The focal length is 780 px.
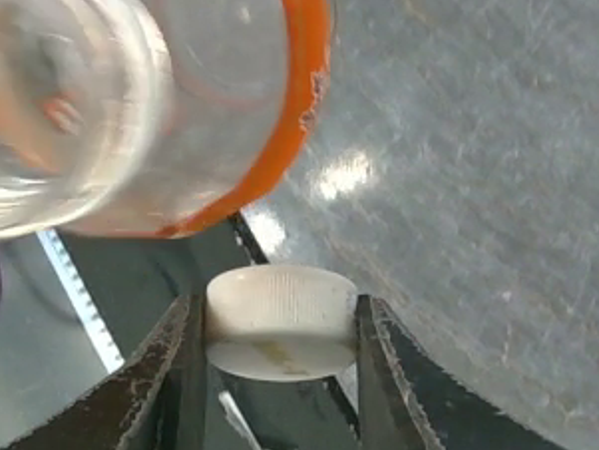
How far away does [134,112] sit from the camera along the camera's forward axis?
82 millimetres

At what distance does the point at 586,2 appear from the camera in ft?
1.745

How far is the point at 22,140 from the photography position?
0.087 m

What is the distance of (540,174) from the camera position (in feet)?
1.708

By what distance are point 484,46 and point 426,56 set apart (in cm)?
4.0

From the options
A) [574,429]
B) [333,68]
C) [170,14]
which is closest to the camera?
[170,14]

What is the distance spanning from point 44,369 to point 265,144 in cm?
49.2

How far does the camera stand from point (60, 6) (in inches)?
3.12

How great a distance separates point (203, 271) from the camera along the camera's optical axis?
547 millimetres

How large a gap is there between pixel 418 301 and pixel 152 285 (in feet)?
0.610

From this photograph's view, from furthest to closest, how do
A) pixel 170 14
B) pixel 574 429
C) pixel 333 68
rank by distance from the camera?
pixel 333 68 > pixel 574 429 > pixel 170 14

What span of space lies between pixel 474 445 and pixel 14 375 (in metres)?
0.534

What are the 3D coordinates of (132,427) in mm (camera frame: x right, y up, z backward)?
(-18, -22, -85)

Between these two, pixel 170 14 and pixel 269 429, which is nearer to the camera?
pixel 170 14

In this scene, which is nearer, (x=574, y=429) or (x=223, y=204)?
(x=223, y=204)

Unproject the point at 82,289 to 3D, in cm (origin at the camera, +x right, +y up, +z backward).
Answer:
(-15.6, -4.6, -55.9)

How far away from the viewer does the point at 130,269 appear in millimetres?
555

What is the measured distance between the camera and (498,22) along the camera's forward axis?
0.540 metres

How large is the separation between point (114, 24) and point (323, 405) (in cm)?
46.5

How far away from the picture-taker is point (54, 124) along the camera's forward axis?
0.286 ft

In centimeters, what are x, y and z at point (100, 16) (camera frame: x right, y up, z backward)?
(-2.1, 2.1, -7.9)

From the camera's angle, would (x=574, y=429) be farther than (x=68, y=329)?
No

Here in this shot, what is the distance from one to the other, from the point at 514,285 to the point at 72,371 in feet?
1.018
